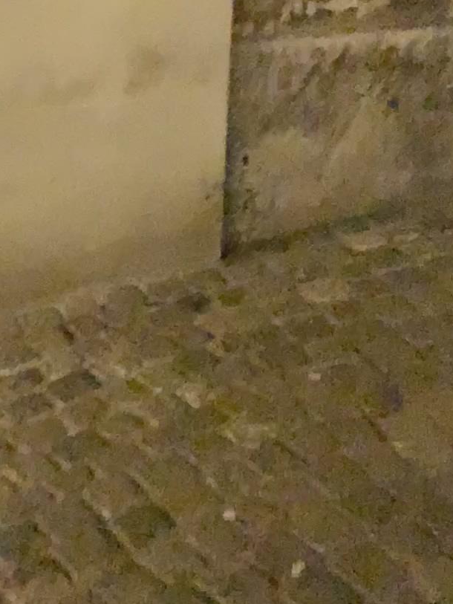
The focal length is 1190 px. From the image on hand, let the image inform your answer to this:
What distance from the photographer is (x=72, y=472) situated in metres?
2.32

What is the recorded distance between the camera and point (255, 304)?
2.91 m

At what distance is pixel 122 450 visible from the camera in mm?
2389

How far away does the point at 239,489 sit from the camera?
2267 mm

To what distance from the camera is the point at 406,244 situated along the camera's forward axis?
3.17 meters

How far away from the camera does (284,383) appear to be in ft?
8.55

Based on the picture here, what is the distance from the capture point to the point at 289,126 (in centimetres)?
309

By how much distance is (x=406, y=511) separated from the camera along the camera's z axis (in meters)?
2.19

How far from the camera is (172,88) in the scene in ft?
9.28
